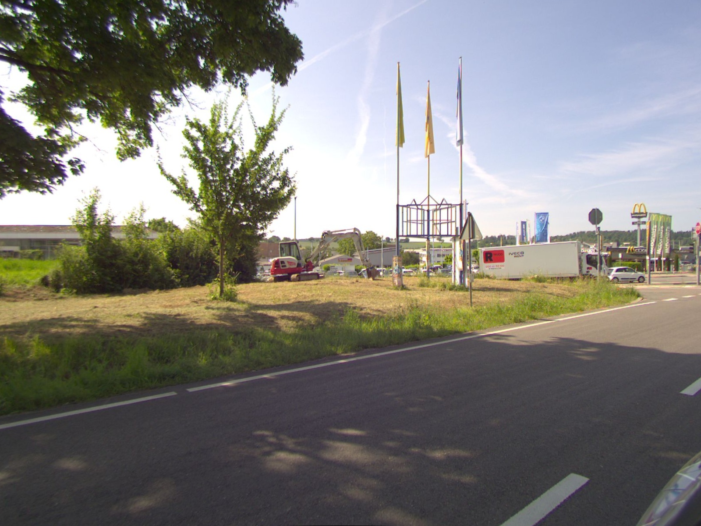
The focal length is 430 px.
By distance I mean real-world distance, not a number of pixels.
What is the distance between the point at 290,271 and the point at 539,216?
40008 mm

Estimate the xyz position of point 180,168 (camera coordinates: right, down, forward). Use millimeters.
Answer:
(-5407, -2901, 13706)

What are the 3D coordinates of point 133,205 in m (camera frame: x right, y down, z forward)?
(-11.56, -2.94, 22.88)

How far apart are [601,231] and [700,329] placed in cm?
1726

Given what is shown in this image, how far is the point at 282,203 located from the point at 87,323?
262 inches

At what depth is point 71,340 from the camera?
7199 millimetres

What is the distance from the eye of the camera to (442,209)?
24069 mm

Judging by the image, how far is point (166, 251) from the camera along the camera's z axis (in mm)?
24685

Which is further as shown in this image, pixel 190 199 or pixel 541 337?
pixel 190 199

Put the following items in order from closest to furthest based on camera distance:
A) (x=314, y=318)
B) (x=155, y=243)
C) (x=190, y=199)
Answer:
1. (x=314, y=318)
2. (x=190, y=199)
3. (x=155, y=243)

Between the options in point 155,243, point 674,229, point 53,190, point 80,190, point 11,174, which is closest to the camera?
point 11,174

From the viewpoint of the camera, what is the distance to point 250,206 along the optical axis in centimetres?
1354

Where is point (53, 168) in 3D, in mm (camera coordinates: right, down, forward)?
(-5421, -1664, 7800)

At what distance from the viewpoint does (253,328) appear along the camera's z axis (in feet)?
31.3

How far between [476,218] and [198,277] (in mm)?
18494

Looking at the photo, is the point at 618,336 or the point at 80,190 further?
the point at 80,190

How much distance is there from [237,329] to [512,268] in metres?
30.9

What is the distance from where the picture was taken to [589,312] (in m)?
13.2

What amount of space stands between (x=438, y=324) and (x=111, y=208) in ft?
60.6

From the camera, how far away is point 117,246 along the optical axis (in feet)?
71.3

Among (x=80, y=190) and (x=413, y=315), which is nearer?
(x=413, y=315)

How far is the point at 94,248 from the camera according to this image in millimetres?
20394

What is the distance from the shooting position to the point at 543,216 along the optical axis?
5466 cm
